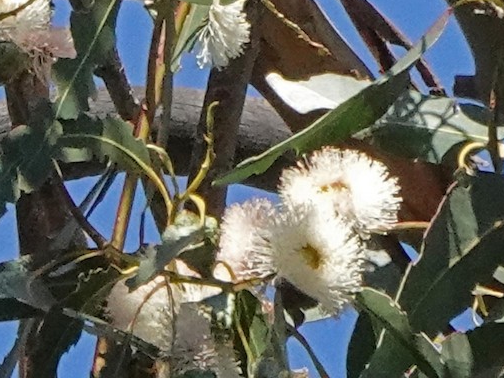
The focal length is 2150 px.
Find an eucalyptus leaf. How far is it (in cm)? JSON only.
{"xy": [342, 112], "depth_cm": 104.6}
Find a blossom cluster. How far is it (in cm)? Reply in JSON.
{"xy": [312, 227], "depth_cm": 102.1}
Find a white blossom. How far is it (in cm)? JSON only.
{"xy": [3, 25], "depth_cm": 107.4}
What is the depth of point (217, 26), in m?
1.09
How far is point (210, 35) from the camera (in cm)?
109.0
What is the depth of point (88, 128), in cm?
102.1
